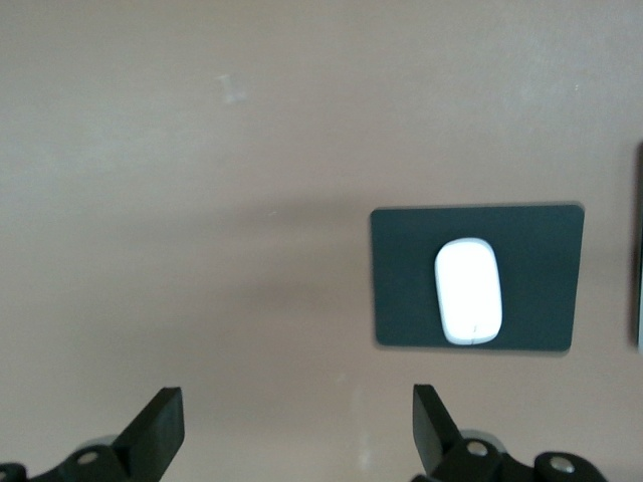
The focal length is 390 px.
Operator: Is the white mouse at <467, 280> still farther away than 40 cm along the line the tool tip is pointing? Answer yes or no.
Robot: No
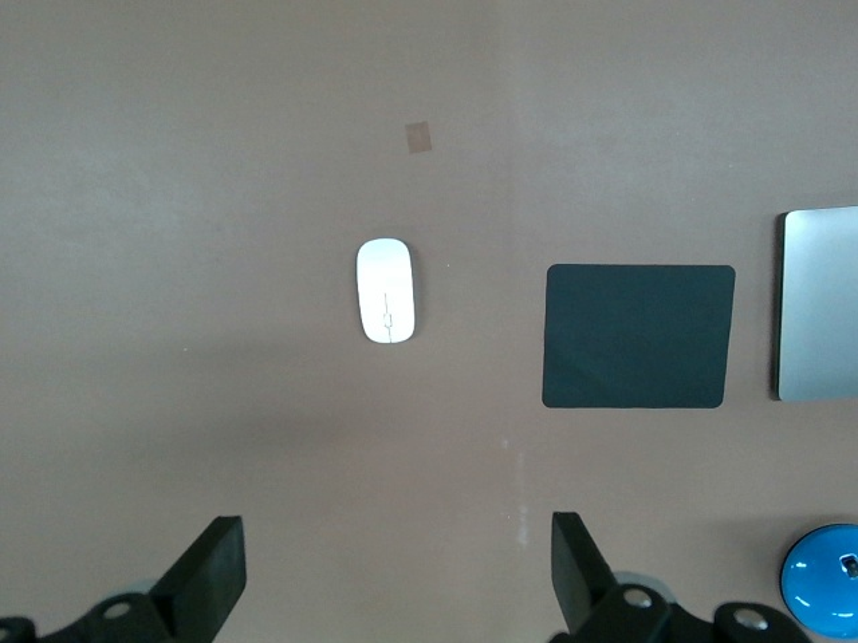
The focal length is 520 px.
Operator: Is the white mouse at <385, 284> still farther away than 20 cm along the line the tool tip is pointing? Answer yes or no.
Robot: Yes
